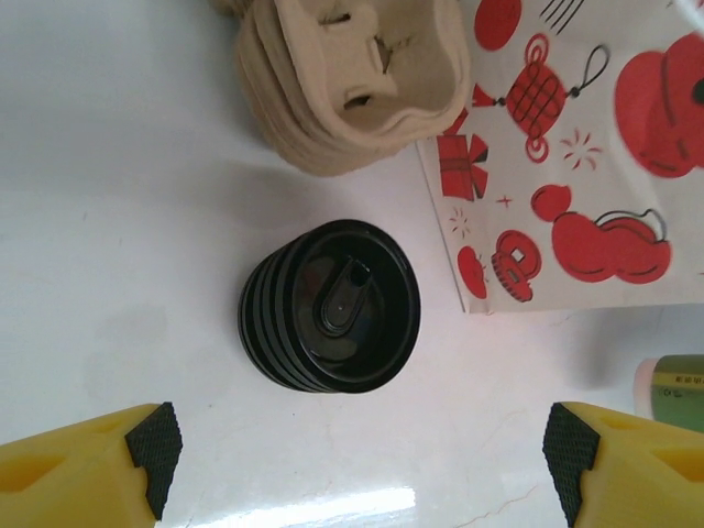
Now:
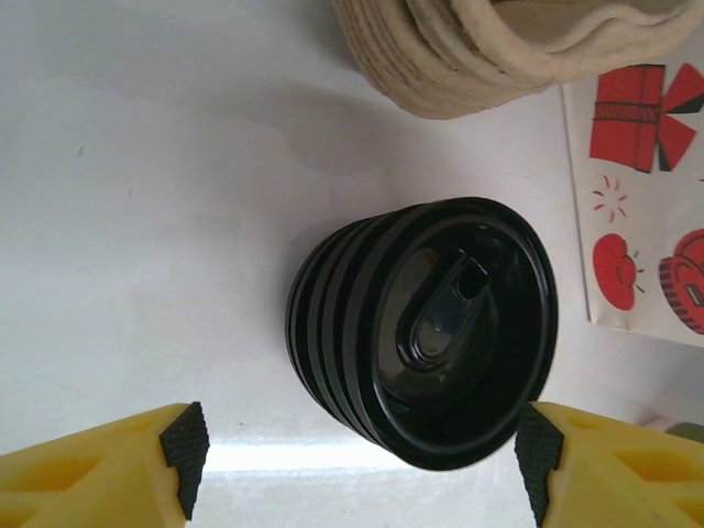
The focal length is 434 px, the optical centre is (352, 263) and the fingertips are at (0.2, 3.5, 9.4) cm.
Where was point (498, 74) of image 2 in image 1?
[350, 147]
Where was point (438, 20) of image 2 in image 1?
[311, 122]
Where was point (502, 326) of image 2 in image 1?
[386, 305]
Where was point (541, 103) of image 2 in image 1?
[404, 163]
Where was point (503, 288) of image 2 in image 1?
[382, 280]
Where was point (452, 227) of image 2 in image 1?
[336, 238]
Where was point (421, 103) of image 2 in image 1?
[314, 168]
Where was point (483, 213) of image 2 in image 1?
[357, 229]
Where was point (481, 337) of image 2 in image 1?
[374, 314]
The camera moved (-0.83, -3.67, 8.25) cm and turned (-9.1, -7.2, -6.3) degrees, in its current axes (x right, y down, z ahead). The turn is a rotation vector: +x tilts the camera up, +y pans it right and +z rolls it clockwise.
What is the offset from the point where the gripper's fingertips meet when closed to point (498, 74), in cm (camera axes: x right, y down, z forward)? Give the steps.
Same point in image 1: (350, 147)
Lens distortion: small
Without the rotation = (350, 147) rotated by (9.1, 7.2, 6.3) degrees = (424, 71)
Shift in x = 424 − 498 = -74 px
Pixels from centre = 424 − 352 = 72 px
Depth = (focal length × move right − pixels from centre × move ahead) ÷ shift = (434 × (-0.83) − 72 × 8.25) ÷ (-74) = (-360.22 − 594) ÷ (-74) = -954.22 ÷ (-74) = 12.9 cm
Right of the camera = (x − centre x) × depth ÷ focal length = (498 − 352) × 12.9 ÷ 434 = 4.3 cm
Down from the camera = (y − centre y) × depth ÷ focal length = (74 − 263) × 12.9 ÷ 434 = -5.6 cm
From the fingertips = (right, down, depth) − fingertips = (4.3, -5.6, 12.9) − (0.2, 3.5, 9.4) = (4.1, -9.1, 3.5) cm
Is that point where the fingertips would close? no
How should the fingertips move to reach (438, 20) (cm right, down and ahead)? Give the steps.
Same point in image 1: (311, 122)
Lens distortion: small
Without the rotation = (311, 122) rotated by (9.1, 7.2, 6.3) degrees = (385, 40)
Shift in x = 385 − 438 = -53 px
Pixels from centre = 385 − 352 = 33 px
Depth = (focal length × move right − pixels from centre × move ahead) ÷ shift = (434 × (-0.83) − 33 × 8.25) ÷ (-53) = (-360.22 − 272.25) ÷ (-53) = -632.47 ÷ (-53) = 11.9 cm
Right of the camera = (x − centre x) × depth ÷ focal length = (438 − 352) × 11.9 ÷ 434 = 2.4 cm
Down from the camera = (y − centre y) × depth ÷ focal length = (20 − 263) × 11.9 ÷ 434 = -6.7 cm
From the fingertips = (right, down, depth) − fingertips = (2.4, -6.7, 11.9) − (0.2, 3.5, 9.4) = (2.2, -10.2, 2.5) cm
Is that point where the fingertips would close? no
